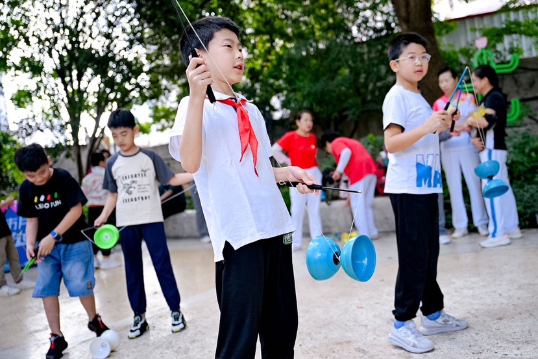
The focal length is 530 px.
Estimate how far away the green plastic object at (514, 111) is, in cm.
710.2
